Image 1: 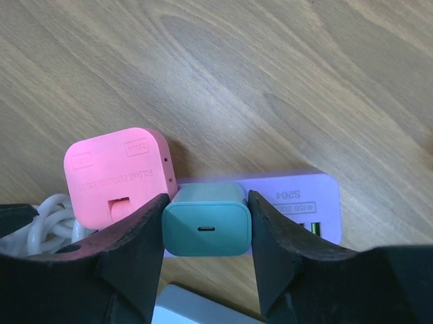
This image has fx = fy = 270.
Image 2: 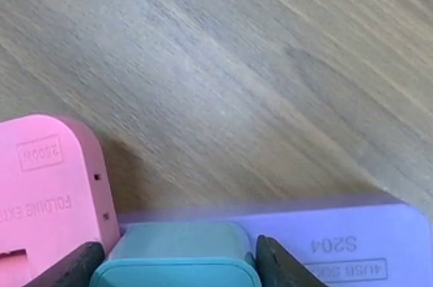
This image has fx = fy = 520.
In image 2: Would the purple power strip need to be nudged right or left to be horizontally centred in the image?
left
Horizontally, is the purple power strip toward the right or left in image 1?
right
